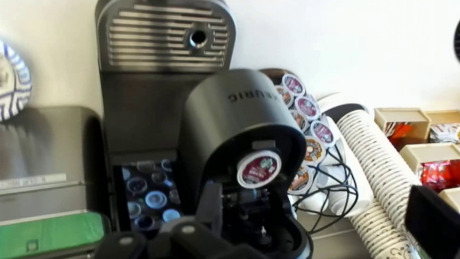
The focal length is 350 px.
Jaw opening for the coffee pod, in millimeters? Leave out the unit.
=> 49
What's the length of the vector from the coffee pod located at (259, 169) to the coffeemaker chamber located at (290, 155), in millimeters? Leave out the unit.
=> 47
